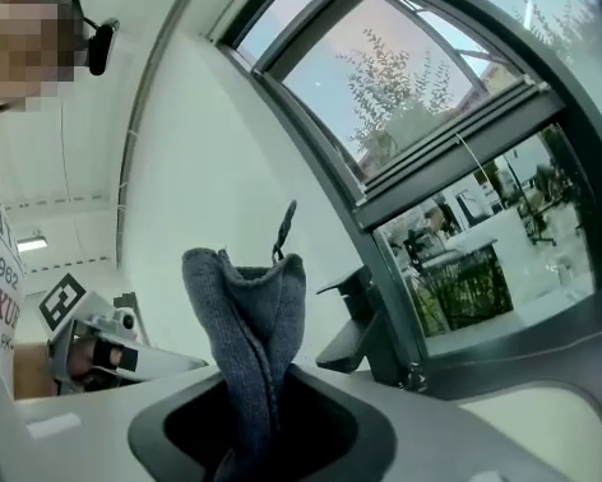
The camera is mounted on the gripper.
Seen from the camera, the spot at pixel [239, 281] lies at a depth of 88 mm.
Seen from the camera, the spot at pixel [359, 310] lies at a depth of 245 mm.
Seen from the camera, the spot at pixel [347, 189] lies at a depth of 630 mm.
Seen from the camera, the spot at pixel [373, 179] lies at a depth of 591 mm.
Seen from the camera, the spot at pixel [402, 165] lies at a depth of 528 mm.
